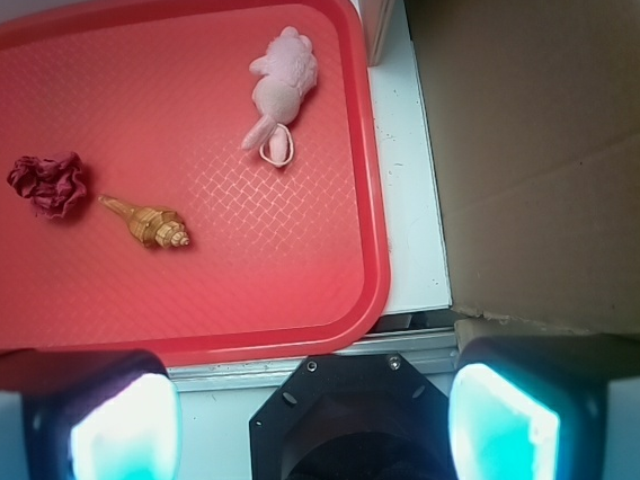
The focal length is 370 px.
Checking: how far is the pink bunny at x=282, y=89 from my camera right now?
The camera is 27.5 centimetres from the pink bunny at x=282, y=89.

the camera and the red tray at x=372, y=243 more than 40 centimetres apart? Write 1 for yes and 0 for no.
0

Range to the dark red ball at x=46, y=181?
Maybe 27.8 centimetres.

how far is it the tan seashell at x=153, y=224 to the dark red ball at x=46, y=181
My estimate is 9.9 centimetres.

